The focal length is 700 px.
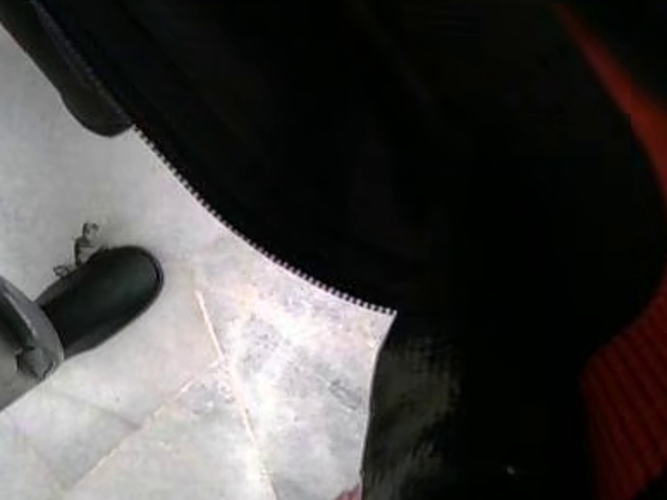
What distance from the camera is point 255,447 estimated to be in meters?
0.706

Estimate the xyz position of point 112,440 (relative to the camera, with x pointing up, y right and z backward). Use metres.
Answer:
(-0.174, -0.200, -0.681)

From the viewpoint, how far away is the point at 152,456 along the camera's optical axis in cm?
68.8

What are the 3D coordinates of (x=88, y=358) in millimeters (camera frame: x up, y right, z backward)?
(-98, -221, -673)

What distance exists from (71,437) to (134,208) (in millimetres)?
214

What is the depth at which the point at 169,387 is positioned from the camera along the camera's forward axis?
687 millimetres

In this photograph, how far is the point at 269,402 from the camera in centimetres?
70.6

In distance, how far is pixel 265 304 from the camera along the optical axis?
2.295 ft

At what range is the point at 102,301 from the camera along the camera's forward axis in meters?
0.639

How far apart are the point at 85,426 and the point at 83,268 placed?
147mm

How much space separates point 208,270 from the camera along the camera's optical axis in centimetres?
68.7

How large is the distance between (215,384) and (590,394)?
0.658 m

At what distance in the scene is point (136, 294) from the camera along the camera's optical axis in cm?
65.3

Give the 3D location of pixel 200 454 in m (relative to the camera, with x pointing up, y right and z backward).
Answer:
(-0.193, -0.124, -0.697)

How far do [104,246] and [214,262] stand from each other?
0.099 m

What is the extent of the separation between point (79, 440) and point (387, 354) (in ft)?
2.200

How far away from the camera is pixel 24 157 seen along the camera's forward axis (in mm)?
650

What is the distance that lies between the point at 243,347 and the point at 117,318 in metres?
0.119
